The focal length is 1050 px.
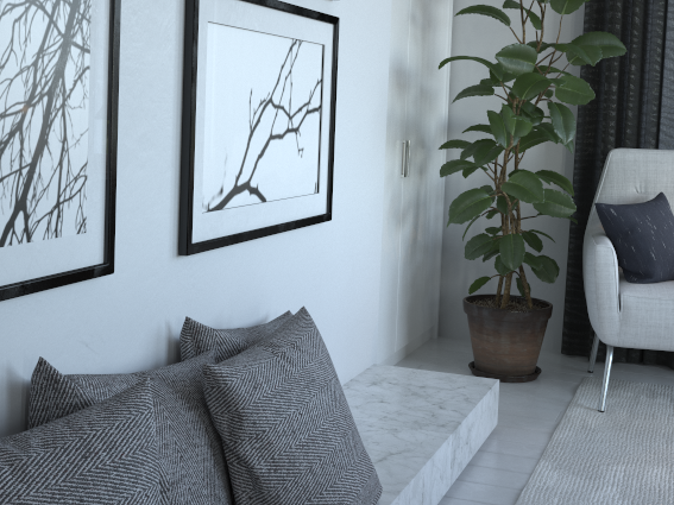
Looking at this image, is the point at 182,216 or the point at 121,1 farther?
the point at 182,216

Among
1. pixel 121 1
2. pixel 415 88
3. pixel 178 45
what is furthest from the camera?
pixel 415 88

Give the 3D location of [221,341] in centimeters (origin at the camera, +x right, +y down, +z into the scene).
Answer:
(-22, 17, 200)

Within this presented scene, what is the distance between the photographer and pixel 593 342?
386cm

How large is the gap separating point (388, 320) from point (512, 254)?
0.50m

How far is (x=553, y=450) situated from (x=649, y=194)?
1215mm

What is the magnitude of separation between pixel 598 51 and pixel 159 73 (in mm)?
1729

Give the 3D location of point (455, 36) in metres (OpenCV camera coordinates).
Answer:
(0.48, -0.88, 4.24)

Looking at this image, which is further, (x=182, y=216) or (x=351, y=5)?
(x=351, y=5)

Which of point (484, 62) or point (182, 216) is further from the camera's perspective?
point (484, 62)

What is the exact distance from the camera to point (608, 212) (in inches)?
138

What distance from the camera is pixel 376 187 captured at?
3.13m

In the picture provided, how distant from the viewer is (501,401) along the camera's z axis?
3.47m

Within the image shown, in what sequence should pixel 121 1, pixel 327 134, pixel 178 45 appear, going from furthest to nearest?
pixel 327 134
pixel 178 45
pixel 121 1

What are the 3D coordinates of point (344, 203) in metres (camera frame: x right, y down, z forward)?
(0.02, -0.13, 2.87)

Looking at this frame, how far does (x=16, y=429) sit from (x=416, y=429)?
48.8 inches

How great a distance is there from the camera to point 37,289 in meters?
1.56

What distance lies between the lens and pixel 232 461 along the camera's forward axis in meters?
1.78

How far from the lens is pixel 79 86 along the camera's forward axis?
1.61m

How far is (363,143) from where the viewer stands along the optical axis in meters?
2.98

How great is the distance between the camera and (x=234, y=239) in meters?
2.18

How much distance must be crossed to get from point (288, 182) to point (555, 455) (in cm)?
112

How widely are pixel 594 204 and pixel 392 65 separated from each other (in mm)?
821
